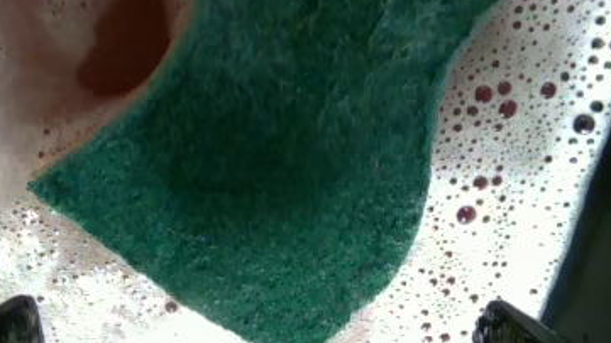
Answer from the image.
[INFO] estimated depth of pixel [75, 198] (inches): 3.8
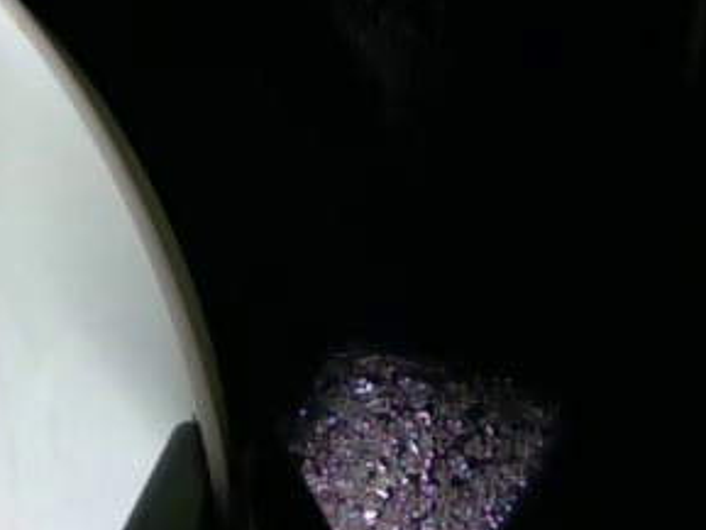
[INFO] estimated depth of pixel [76, 396] (inches): 4.5
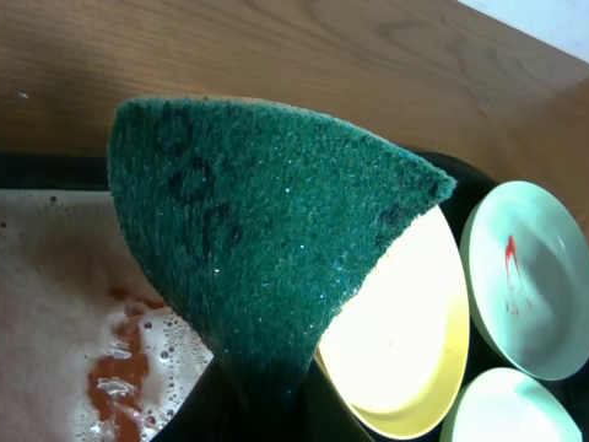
[INFO] estimated depth of pixel [382, 365] (inches): 10.9
